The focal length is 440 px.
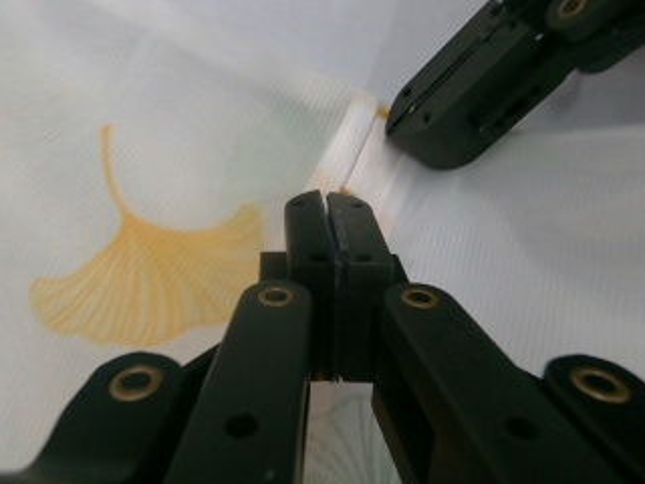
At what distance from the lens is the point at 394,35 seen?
145mm

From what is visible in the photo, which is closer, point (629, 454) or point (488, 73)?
point (629, 454)

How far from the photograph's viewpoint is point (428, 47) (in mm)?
145

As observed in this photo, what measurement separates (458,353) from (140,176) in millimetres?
94

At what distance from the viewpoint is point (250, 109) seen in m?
0.127

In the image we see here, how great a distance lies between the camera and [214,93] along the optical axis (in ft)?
0.418

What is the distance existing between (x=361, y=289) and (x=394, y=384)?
0.016 m

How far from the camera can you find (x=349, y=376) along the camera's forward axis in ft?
0.259

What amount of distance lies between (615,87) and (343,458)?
0.468ft

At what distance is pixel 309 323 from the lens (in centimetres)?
6.3

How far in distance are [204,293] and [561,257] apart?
0.305 ft

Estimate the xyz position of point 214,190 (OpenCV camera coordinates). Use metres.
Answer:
(-0.029, -0.014, 0.116)

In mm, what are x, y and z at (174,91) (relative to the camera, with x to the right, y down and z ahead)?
(-44, -44, 126)

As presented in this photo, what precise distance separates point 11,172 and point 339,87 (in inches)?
3.76

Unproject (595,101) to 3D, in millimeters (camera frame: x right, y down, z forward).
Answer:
(87, -45, 145)

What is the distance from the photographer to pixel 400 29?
14.7 cm

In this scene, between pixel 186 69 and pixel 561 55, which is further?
pixel 186 69

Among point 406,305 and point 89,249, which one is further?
point 89,249

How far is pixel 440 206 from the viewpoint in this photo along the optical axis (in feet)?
0.404

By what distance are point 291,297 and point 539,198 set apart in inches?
3.45

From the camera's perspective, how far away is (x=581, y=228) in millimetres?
121

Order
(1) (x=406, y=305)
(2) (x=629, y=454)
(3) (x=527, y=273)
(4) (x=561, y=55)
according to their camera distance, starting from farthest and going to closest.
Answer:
(3) (x=527, y=273) > (4) (x=561, y=55) > (1) (x=406, y=305) > (2) (x=629, y=454)

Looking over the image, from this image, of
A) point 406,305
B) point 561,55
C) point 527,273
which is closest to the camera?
point 406,305
